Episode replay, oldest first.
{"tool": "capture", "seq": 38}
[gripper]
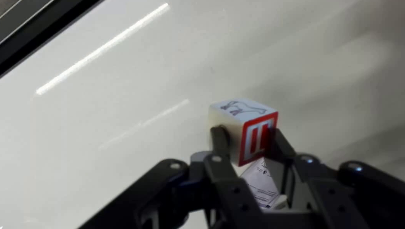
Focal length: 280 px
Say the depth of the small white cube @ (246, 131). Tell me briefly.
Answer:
Maybe 6.2 in.
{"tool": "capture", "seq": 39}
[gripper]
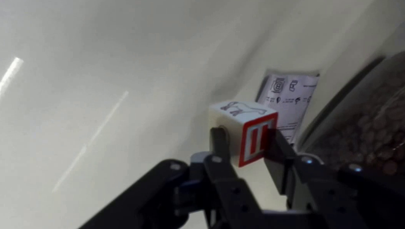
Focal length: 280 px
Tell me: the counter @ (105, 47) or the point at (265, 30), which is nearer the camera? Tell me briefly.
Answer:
I'd say the counter @ (105, 47).
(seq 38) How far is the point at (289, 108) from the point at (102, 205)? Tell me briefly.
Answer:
They're about 10.3 in apart.
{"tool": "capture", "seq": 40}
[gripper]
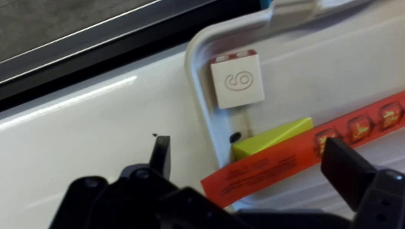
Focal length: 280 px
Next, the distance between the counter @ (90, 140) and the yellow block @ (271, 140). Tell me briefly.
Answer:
5.9 in
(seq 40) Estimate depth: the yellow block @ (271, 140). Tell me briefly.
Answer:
Approximately 8.4 in.
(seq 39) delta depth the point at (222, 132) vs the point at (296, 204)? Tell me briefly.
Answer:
1.4 in.
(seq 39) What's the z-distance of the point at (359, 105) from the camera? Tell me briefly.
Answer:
That's 9.8 in.
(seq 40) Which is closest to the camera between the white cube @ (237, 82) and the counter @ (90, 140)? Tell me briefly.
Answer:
It looks like the white cube is nearer.
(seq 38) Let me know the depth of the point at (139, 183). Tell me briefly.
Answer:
About 4.2 in from the camera.
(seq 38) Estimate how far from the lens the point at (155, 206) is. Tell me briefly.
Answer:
Somewhere near 3.8 in.
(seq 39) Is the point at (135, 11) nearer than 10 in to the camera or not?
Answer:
Yes
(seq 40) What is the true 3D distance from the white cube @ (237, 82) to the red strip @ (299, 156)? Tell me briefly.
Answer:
2.8 in or so.
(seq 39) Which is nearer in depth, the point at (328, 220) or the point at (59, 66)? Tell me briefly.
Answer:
The point at (328, 220) is closer.
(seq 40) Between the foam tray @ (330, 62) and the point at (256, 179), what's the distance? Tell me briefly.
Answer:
~4.1 in
